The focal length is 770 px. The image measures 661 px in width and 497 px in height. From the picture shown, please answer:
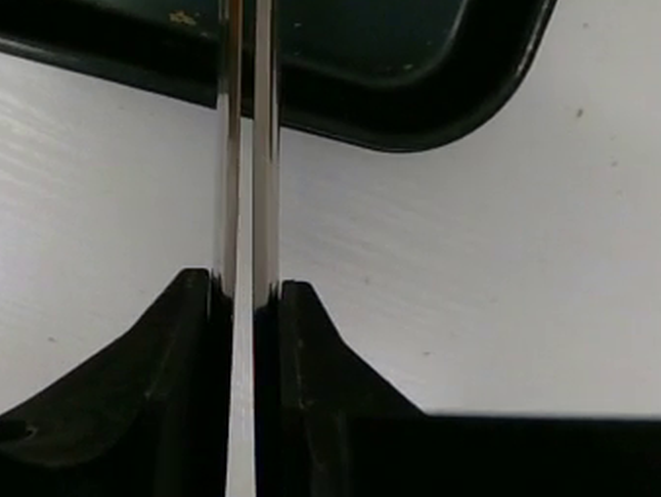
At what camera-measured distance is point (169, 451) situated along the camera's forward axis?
91 mm

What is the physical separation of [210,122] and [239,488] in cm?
13.9

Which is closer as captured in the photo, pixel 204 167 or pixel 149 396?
pixel 149 396

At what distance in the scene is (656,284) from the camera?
0.291 metres

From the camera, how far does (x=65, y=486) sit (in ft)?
0.164

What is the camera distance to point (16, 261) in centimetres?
23.2

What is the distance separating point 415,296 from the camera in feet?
0.883

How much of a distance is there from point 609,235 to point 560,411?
73 mm

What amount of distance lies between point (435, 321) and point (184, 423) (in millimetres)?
180

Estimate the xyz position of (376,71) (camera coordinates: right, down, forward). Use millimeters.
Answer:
(14, -54, 234)

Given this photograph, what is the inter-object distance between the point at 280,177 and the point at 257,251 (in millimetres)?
25

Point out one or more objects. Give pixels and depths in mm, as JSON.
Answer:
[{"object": "black tray", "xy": [491, 81], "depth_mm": 226}]

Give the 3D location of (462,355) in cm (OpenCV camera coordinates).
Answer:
(4.7, 3.8, 28.3)

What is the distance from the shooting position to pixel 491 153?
25.4cm

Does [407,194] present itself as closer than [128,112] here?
No

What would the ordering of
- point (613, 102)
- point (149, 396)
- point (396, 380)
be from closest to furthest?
1. point (149, 396)
2. point (613, 102)
3. point (396, 380)

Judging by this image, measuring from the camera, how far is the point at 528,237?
270mm

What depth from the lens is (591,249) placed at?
278 millimetres
